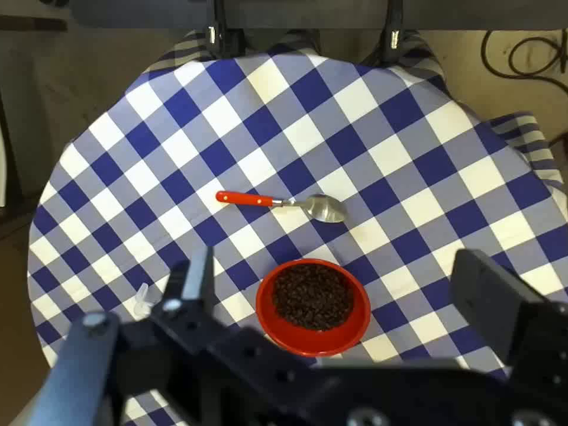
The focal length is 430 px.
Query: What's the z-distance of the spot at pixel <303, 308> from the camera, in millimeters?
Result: Around 673 millimeters.
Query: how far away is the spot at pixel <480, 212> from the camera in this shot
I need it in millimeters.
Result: Around 614 millimeters.
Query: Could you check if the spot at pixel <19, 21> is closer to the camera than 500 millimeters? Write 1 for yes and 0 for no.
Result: 0
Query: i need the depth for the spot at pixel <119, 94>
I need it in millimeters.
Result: Around 1379 millimeters.
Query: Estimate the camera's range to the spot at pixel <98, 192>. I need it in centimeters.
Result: Around 68.0 centimeters.
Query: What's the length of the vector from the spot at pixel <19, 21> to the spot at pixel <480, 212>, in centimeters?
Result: Around 125.0 centimeters.
